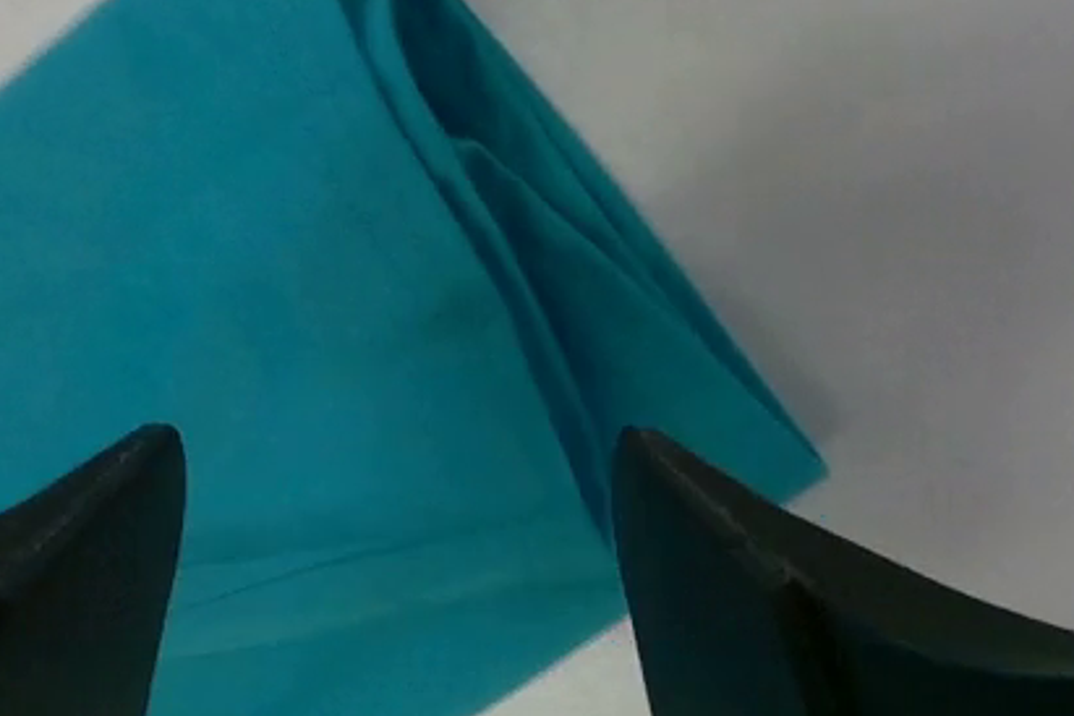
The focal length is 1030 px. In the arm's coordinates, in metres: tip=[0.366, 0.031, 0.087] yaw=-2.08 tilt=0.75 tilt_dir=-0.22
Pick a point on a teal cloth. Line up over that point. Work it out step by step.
Teal cloth: at (278, 215)
Going straight down, the gripper lands at: (475, 335)
Gap right in the image ≈ -0.047 m
Gap up in the image ≈ 0.024 m
Image right, in the arm's axes = (cos(yaw), sin(yaw)) = (cos(-2.08), sin(-2.08)) = (-0.487, -0.873)
Image up, in the arm's axes = (-sin(yaw), cos(yaw)) = (0.873, -0.487)
Move = gap right × image right + gap up × image up = -0.047 × (-0.487, -0.873) + 0.024 × (0.873, -0.487) = (0.044, 0.029) m
Goal = tip + move = (0.366, 0.031) + (0.044, 0.029) = (0.410, 0.060) m
Distance to move = √(0.044² + 0.029²) = 0.053 m
Lined up before the move (within 0.02 m)? 0.053 ≥ 0.02, so no
